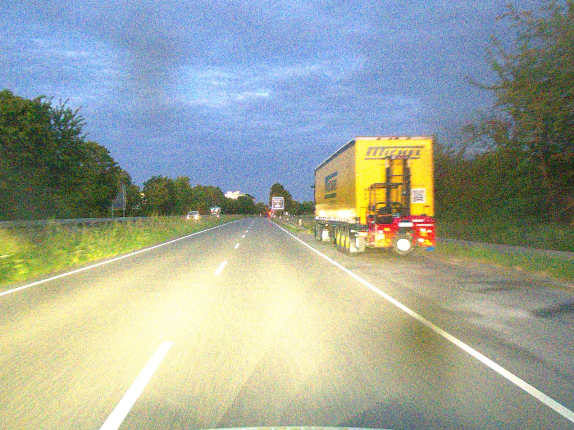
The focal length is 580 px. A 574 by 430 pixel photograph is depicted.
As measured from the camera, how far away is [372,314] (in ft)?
29.6

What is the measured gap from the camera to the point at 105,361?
5883 millimetres

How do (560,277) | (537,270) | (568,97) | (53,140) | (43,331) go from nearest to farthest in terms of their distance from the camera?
1. (43,331)
2. (560,277)
3. (537,270)
4. (568,97)
5. (53,140)

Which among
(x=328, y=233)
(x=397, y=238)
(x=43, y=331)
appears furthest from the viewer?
(x=328, y=233)

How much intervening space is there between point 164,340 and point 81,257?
11.0 metres

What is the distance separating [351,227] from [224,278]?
707 cm

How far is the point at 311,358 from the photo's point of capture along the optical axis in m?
6.22

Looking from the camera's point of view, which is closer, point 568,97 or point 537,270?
point 537,270

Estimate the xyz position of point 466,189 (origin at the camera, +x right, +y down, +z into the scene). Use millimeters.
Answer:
(13310, -1792, 43523)

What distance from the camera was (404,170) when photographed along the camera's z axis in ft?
63.0

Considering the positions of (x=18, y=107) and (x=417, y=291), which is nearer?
(x=417, y=291)

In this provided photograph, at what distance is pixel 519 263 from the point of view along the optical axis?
49.1ft

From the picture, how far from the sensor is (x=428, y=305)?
33.0 ft

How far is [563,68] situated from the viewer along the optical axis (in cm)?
2044

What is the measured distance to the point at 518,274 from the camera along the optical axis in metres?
13.9

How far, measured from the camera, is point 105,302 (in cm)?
969

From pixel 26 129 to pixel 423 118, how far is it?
35054mm

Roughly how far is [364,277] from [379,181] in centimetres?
572

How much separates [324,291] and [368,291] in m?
0.87

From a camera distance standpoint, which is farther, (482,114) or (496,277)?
(482,114)

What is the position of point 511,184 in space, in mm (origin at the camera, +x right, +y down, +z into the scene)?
(13560, -1757, 35382)

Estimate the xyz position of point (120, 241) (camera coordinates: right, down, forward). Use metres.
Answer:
(-6.07, 0.91, 20.98)

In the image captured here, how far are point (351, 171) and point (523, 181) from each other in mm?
14843
